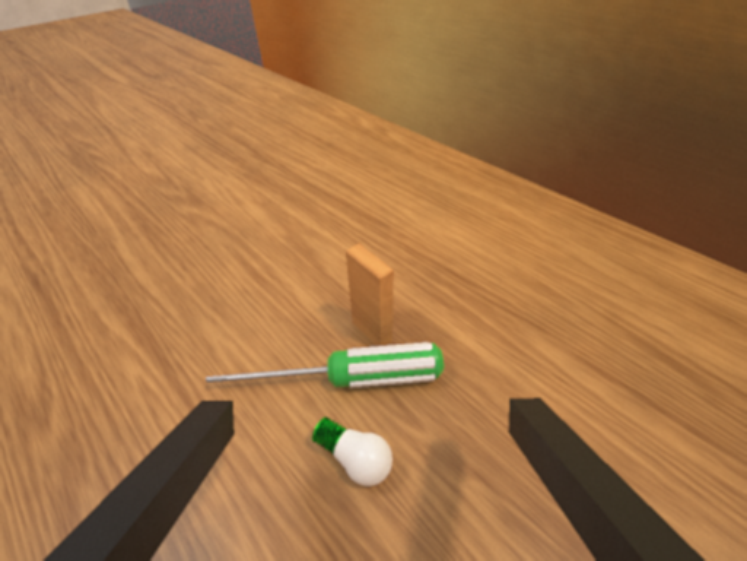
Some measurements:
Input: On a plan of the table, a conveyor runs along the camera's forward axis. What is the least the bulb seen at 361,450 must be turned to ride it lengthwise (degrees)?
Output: 57
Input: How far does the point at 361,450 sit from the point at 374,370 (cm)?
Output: 3.8
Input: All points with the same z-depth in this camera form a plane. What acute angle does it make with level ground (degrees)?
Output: 44
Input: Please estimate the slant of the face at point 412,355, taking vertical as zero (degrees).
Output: 82
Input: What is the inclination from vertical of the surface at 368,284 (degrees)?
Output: 0
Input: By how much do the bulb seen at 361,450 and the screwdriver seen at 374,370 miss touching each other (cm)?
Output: 1.6
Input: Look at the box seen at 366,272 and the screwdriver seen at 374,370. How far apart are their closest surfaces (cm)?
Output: 0.5
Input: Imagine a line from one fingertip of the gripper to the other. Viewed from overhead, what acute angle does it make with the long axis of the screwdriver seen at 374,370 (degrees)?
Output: 4
